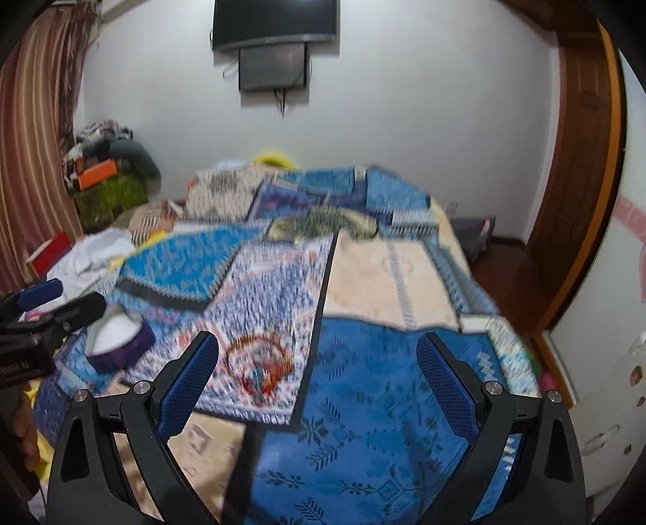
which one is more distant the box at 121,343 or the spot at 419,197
The spot at 419,197
